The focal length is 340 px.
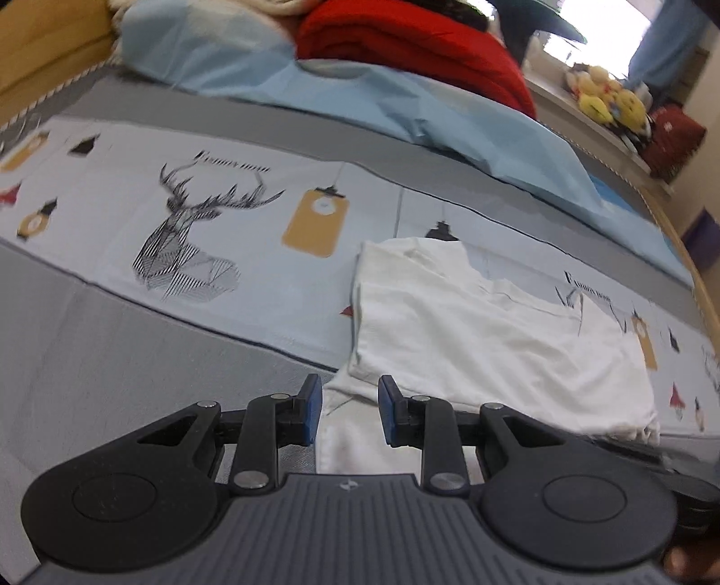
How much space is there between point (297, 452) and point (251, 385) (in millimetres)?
68

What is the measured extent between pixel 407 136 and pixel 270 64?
13.04 inches

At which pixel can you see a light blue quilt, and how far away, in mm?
(450, 117), 565 mm

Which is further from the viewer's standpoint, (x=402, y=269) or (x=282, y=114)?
(x=282, y=114)

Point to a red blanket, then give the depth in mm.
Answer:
(419, 50), 517 mm

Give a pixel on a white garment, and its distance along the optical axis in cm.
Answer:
(495, 342), 34.1 cm

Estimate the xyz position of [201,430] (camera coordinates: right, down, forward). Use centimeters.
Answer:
(-3.9, 3.3, 7.6)

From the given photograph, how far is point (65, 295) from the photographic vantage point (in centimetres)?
25.9

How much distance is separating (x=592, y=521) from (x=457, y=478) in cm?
3.1

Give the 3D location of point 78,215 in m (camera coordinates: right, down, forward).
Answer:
(-0.359, -0.113, 0.316)

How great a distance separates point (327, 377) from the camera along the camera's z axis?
290 mm

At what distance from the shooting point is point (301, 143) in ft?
1.63

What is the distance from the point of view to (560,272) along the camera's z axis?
472mm

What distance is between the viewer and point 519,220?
0.53 metres

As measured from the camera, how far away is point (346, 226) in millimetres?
403

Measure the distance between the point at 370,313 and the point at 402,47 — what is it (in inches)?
22.01

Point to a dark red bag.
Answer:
(671,135)

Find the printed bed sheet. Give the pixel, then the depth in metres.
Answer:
[189,225], 0.348 metres

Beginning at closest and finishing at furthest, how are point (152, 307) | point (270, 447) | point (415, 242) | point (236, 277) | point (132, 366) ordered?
point (270, 447) < point (132, 366) < point (152, 307) < point (236, 277) < point (415, 242)

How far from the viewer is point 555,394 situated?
0.32 metres

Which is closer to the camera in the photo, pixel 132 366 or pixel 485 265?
pixel 132 366

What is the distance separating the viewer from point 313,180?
44.3 centimetres
